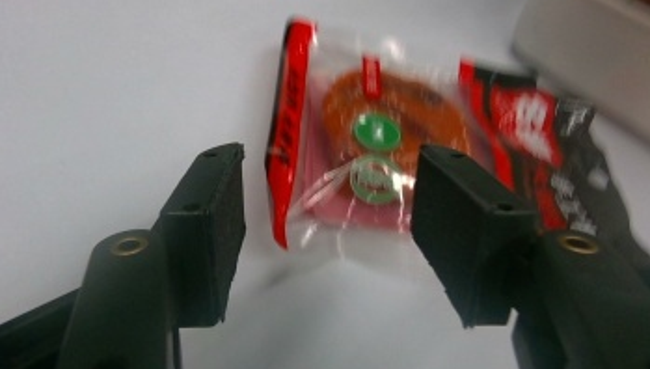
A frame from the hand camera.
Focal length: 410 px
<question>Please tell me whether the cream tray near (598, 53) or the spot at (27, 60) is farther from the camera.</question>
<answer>the cream tray near (598, 53)</answer>
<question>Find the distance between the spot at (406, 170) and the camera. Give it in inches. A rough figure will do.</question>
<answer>6 inches</answer>
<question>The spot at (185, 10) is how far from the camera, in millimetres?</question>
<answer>209 millimetres</answer>
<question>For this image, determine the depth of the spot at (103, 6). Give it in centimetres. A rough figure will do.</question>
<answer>20 centimetres</answer>
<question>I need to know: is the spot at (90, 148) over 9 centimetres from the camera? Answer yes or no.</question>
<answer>yes</answer>
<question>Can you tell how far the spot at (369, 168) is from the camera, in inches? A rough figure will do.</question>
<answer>6 inches</answer>
